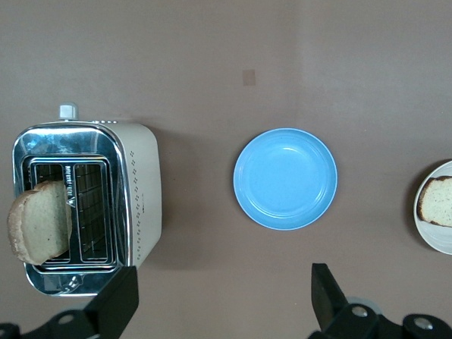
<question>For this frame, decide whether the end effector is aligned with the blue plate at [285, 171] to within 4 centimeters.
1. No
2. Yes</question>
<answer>1</answer>
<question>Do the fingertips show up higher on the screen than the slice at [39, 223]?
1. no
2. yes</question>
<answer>1</answer>
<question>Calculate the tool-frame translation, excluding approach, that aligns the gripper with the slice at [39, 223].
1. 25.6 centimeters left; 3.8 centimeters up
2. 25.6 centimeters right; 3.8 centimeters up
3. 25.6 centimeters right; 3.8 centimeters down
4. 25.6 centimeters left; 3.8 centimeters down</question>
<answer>4</answer>
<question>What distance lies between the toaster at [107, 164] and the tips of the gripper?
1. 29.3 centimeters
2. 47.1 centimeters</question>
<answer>1</answer>
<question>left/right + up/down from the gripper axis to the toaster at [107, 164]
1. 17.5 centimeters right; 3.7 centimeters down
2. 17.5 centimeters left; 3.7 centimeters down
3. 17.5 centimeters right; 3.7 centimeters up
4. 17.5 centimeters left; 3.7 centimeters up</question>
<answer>4</answer>
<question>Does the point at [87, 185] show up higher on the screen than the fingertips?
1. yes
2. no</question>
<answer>1</answer>
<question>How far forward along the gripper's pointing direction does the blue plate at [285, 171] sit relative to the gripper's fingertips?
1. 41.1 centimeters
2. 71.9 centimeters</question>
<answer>1</answer>
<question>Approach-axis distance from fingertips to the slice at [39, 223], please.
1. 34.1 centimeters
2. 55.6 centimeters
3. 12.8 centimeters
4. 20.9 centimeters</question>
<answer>4</answer>
